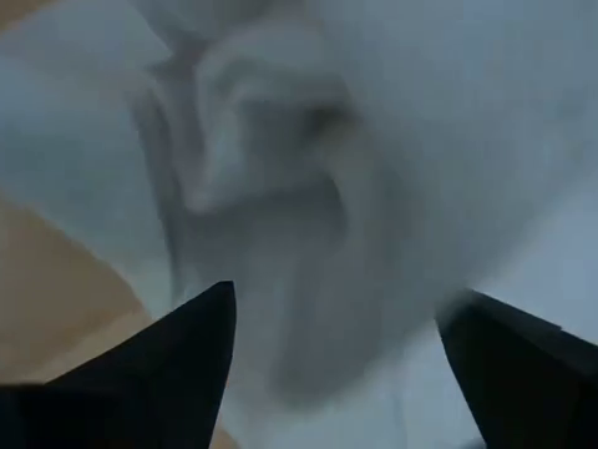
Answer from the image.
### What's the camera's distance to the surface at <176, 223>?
143 mm

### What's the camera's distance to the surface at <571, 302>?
196 mm

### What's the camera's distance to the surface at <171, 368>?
65 mm

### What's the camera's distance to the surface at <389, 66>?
136 mm

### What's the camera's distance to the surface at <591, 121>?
167 mm

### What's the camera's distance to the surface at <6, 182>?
126 mm

